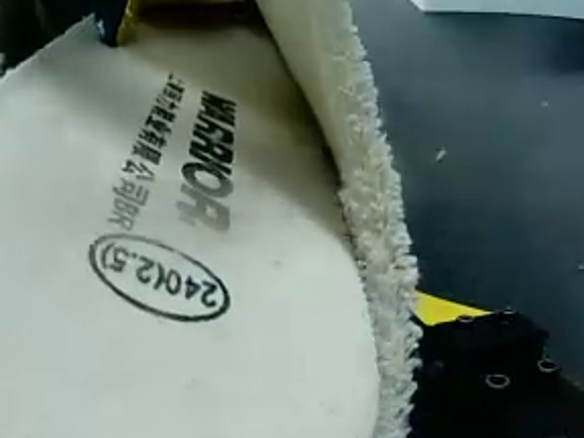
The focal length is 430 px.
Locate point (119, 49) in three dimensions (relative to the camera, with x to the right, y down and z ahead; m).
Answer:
(-0.040, -0.039, 0.089)

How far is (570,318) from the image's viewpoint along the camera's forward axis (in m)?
0.122

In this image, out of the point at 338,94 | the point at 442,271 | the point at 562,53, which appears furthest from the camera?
the point at 562,53

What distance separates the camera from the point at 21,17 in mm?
83

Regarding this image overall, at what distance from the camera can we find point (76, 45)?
8.6 centimetres

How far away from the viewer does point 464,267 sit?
0.136 metres

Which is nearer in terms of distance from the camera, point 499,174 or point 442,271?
point 442,271

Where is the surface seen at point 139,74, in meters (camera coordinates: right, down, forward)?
(-0.035, -0.033, 0.091)

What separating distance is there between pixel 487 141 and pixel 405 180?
0.169 feet

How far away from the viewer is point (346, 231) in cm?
8.5

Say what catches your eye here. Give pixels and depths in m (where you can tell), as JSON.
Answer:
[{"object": "fleece collar", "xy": [361, 127], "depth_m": 0.080}, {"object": "insole", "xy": [129, 333]}]

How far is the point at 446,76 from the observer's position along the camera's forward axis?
0.689 feet

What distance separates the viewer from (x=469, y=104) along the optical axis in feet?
0.637

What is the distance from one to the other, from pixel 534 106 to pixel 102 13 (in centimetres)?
20.8

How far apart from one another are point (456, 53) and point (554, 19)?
15.1cm

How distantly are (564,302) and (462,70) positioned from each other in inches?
5.56

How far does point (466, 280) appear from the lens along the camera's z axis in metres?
0.133

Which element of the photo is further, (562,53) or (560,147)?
(562,53)
